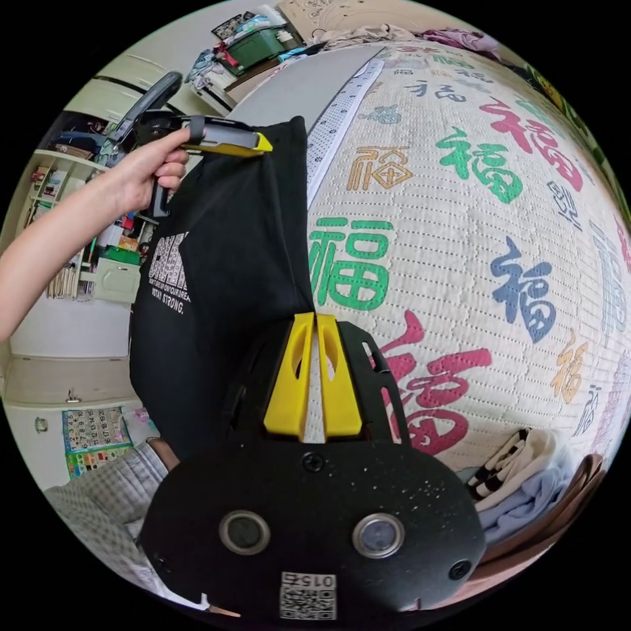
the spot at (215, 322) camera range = 0.23 metres
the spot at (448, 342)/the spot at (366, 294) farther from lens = the spot at (366, 294)
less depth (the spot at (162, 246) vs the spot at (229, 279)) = the spot at (229, 279)
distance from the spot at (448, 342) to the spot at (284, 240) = 0.19 metres
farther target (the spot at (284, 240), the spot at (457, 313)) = the spot at (284, 240)
